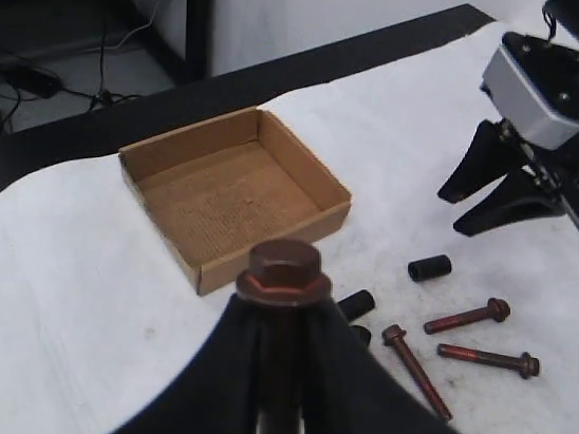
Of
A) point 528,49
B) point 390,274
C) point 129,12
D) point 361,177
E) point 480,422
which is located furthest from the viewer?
point 129,12

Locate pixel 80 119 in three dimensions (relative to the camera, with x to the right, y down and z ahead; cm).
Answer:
(-22.0, -10.2, 54.0)

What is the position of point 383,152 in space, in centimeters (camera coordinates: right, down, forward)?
(10.2, -7.1, 57.3)

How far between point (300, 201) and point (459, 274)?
15.7cm

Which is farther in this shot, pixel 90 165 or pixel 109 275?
pixel 90 165

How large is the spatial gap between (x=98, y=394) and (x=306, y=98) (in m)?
0.395

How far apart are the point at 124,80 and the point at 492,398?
1736 mm

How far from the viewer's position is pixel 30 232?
437mm

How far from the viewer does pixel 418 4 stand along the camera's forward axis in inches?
37.01

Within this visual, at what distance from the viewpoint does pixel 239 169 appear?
0.522 metres

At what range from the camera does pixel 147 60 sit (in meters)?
1.938

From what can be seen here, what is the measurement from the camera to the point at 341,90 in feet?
2.096

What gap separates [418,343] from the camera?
0.424 m

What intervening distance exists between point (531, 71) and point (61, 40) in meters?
2.010

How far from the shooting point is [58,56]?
1872 mm

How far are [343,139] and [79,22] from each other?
1.842 meters

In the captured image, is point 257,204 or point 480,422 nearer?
point 480,422

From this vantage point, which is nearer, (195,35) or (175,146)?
(175,146)

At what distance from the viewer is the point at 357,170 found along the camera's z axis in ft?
1.797

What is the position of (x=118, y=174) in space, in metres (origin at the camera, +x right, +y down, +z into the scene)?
(-0.163, -0.040, 0.493)

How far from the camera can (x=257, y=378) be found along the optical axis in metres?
0.106

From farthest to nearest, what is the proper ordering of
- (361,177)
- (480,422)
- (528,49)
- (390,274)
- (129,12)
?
1. (129,12)
2. (361,177)
3. (390,274)
4. (480,422)
5. (528,49)

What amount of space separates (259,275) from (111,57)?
2.027 metres
